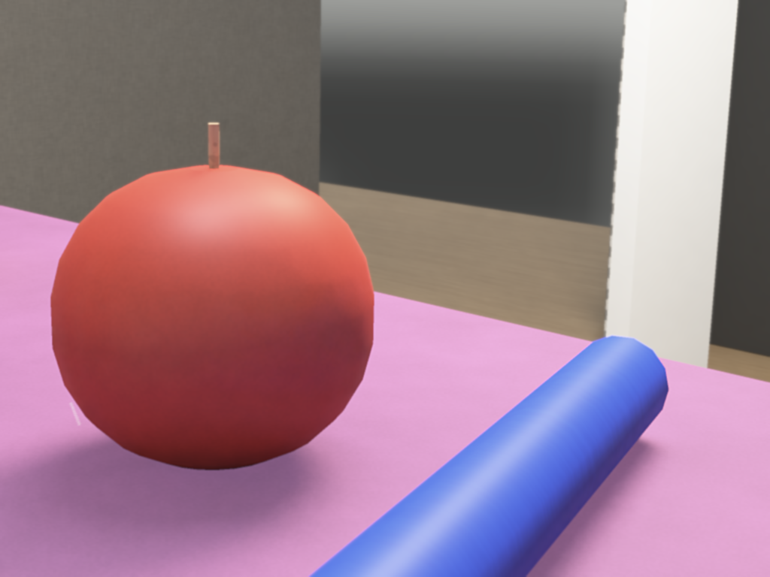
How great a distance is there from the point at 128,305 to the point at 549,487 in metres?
0.093

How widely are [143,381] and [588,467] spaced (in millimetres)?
92

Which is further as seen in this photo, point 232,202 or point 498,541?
point 232,202

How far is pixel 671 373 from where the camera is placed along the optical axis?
0.370 m

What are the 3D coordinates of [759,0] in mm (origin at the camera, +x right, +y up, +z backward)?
(998, 767, -3273)

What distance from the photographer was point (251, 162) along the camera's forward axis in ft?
16.933

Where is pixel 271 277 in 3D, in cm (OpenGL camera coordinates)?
(-2.4, 0.2, -25.5)

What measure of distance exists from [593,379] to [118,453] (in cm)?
11.4

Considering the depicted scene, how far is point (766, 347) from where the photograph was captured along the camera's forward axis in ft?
11.181

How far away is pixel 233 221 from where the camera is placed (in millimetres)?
258

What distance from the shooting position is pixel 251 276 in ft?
0.831

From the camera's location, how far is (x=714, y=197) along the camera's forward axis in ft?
5.344

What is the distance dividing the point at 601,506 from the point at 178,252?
0.107m

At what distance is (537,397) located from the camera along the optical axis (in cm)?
26.2

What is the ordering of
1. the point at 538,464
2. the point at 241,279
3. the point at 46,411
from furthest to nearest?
1. the point at 46,411
2. the point at 241,279
3. the point at 538,464

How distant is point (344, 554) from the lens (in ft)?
0.615

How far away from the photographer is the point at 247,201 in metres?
0.263

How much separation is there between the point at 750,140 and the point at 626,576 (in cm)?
328.8

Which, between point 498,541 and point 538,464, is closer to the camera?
point 498,541

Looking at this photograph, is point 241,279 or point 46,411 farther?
point 46,411

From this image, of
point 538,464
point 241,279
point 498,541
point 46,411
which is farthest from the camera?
point 46,411

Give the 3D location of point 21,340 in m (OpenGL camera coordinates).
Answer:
(-0.115, -0.017, -0.390)

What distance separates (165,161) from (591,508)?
454.0 cm
